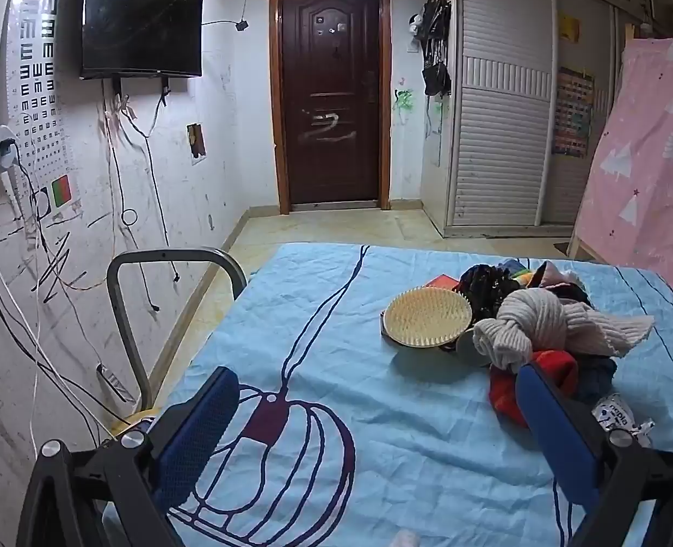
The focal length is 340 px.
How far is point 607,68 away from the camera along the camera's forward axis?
4.893ft

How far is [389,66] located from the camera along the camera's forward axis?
212.4 centimetres

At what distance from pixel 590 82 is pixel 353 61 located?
5.955ft

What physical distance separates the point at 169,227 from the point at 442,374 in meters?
1.444

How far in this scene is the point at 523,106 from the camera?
5.588 feet

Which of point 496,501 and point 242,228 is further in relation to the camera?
point 242,228

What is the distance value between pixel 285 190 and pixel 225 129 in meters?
0.723

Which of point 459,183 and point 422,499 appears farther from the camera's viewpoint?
point 459,183

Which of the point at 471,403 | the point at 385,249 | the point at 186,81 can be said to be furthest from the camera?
the point at 186,81

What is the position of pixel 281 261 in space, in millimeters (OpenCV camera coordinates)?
(-68, -15, 411)

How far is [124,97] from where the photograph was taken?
898mm

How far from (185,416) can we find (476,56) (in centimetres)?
217.7

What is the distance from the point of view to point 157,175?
1.239m

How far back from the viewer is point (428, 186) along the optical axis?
2.397 meters

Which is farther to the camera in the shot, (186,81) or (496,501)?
(186,81)

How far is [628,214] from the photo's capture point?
1.150 meters

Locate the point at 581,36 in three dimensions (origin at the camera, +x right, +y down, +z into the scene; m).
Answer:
(1.651, -1.700, 1.406)

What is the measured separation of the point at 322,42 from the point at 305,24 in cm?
20.5

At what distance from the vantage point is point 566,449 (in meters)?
0.065

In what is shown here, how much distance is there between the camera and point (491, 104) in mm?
1714

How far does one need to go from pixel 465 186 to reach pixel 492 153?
292 mm

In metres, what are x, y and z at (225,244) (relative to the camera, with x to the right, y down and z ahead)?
(-0.745, -0.195, 2.147)

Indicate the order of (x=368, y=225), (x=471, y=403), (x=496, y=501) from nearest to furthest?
(x=496, y=501) → (x=471, y=403) → (x=368, y=225)
